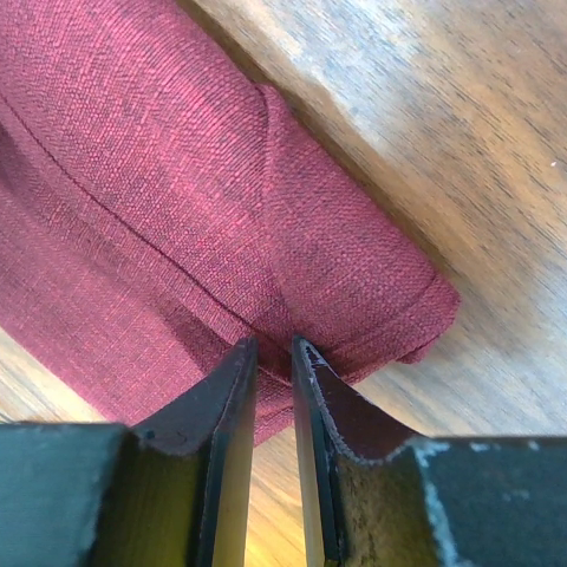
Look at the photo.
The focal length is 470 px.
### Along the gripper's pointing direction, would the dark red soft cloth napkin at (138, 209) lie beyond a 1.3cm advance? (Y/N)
Y

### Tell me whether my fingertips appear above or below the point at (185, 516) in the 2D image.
above

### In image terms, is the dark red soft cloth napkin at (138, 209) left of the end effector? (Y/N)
Y

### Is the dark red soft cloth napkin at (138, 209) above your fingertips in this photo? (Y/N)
Y

